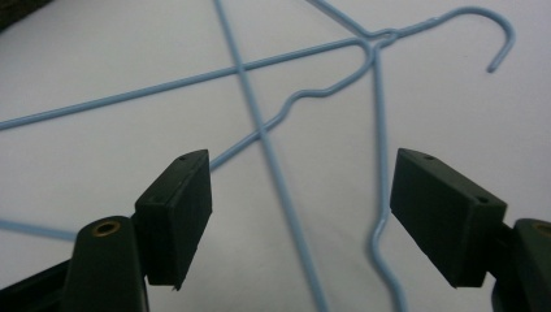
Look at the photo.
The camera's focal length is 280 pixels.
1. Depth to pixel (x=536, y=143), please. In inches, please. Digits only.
6.7
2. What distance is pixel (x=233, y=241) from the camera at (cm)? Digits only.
16.0
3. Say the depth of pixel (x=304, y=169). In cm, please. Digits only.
17.5
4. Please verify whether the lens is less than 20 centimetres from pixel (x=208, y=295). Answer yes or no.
yes
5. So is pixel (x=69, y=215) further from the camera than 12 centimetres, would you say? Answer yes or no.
yes
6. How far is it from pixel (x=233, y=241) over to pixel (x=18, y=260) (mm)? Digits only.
127
